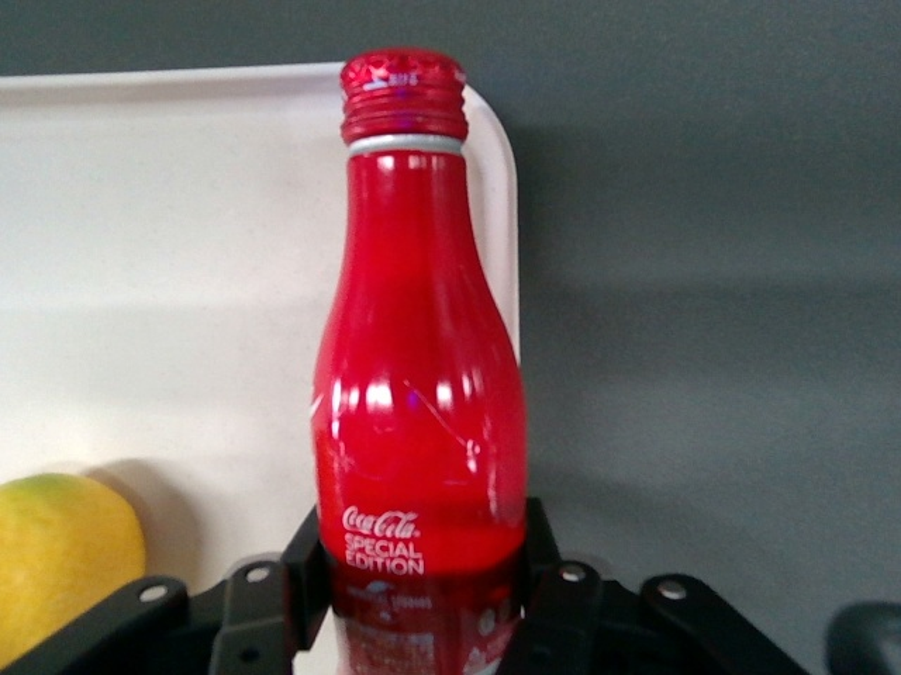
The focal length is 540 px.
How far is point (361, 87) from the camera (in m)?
0.10
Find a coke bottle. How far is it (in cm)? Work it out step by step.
Pixel: (417, 414)
Opposite edges: (317, 365), (514, 359)
Size in the image = √((514 − 317)² + (365 − 359)²) = 197 px
Real size ≈ 4.2 cm
Distance = focal length × real size ÷ size in the image = 540 × 4.2 ÷ 197 = 11.5 cm
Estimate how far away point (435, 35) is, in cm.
16.5
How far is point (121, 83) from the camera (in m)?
0.16
